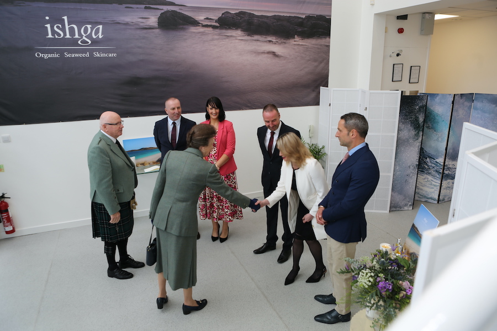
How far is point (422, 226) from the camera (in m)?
2.350
